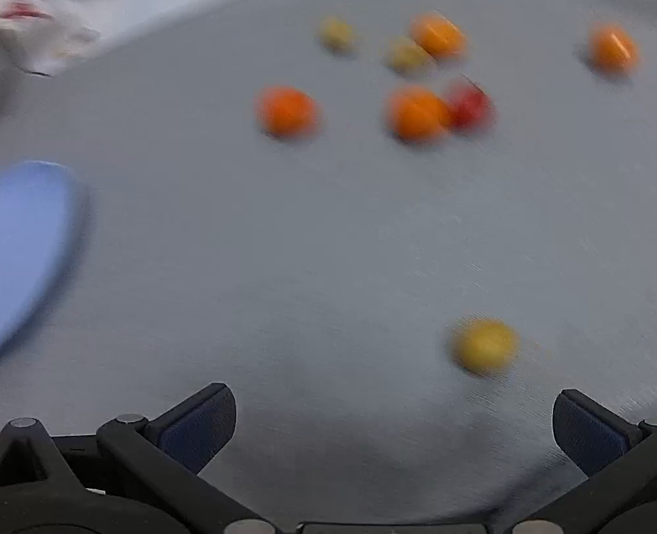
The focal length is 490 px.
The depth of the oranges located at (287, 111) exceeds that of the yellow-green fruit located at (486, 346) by 12.0 cm.
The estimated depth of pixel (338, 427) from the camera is 23.2 cm.
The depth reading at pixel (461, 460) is 20.8 cm.
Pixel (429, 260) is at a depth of 27.1 cm.
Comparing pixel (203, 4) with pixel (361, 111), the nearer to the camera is pixel (361, 111).
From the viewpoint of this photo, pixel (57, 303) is 31.9 cm away.
